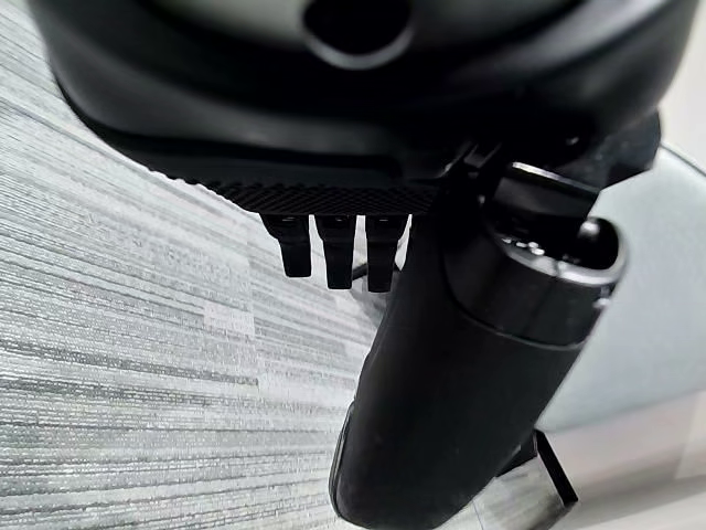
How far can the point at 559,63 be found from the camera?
0.04 metres

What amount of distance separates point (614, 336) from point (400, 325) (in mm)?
652

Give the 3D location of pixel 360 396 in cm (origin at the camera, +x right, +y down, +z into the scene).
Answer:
(-0.2, 3.2, 9.1)

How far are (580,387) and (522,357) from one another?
2.338 ft

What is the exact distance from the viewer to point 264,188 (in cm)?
7.2

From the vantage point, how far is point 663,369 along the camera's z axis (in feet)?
1.91

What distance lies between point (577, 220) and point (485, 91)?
0.03m

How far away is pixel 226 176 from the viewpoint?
2.55 inches

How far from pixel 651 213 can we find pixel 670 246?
6.0cm

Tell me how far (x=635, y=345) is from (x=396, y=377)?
0.67 meters

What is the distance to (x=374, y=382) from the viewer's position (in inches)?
3.28

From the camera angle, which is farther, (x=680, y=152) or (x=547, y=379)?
(x=680, y=152)

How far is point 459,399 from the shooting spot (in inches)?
2.73

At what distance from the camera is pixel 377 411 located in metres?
0.08

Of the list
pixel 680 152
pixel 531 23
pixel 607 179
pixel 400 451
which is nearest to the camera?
pixel 531 23

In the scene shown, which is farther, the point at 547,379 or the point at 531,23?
the point at 547,379

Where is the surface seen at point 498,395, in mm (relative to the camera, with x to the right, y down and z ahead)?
(26, 24, 68)

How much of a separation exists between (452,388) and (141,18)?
0.08m

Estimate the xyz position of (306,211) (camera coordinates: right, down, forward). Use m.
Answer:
(-0.016, -0.017, 0.086)

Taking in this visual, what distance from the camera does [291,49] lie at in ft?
0.14

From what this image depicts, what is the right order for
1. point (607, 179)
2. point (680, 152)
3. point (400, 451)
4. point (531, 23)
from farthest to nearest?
point (680, 152) > point (400, 451) > point (607, 179) > point (531, 23)

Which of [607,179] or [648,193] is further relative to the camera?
[648,193]

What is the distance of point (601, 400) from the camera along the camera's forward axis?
64.8cm
